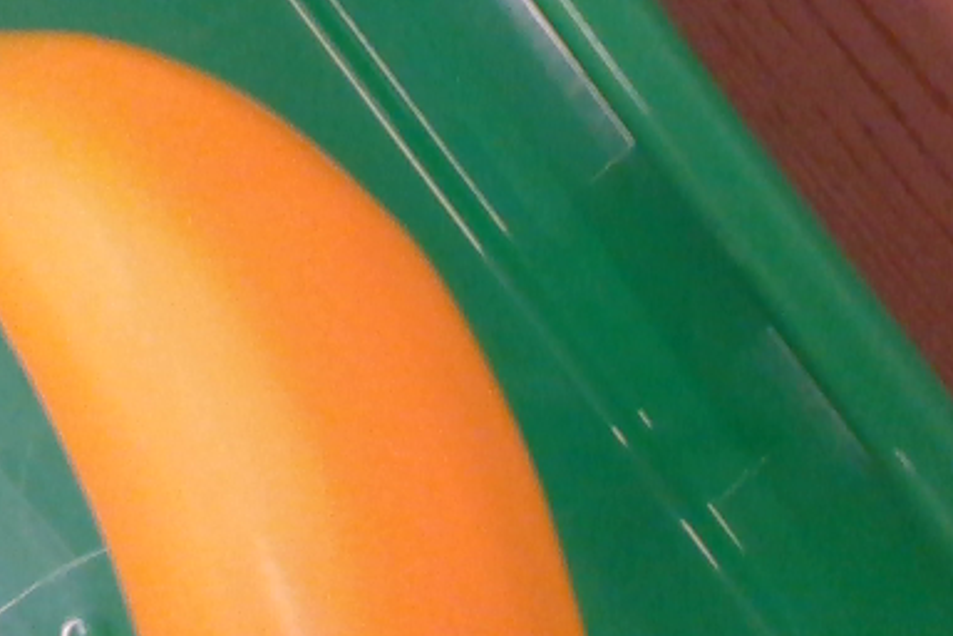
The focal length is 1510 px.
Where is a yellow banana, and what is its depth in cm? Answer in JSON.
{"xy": [256, 371], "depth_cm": 11.7}
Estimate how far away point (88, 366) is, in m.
0.12
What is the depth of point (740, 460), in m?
0.31
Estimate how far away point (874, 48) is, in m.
0.31
